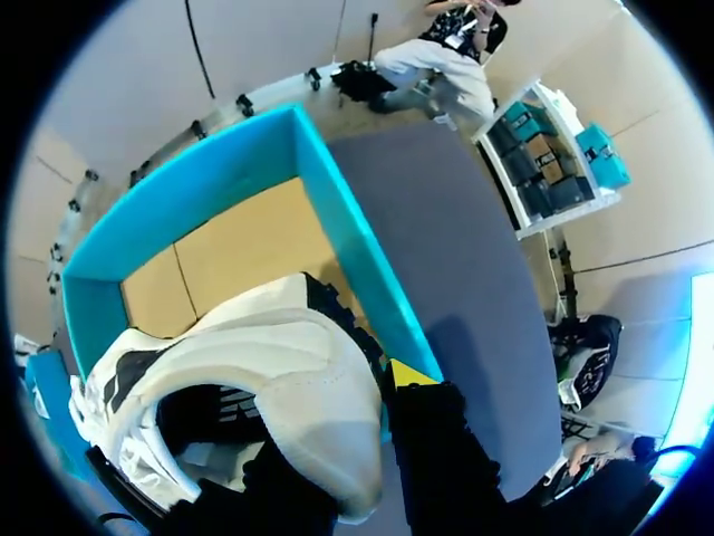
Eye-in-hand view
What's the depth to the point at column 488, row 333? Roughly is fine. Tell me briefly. 34 cm or so.
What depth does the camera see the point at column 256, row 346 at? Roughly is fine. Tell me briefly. 8 cm, roughly.
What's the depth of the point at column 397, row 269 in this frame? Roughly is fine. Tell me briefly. Estimated at 33 cm.
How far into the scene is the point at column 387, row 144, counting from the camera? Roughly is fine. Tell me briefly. The point at column 387, row 144 sits about 35 cm away.
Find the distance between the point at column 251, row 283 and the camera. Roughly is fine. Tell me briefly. The point at column 251, row 283 sits about 27 cm away.
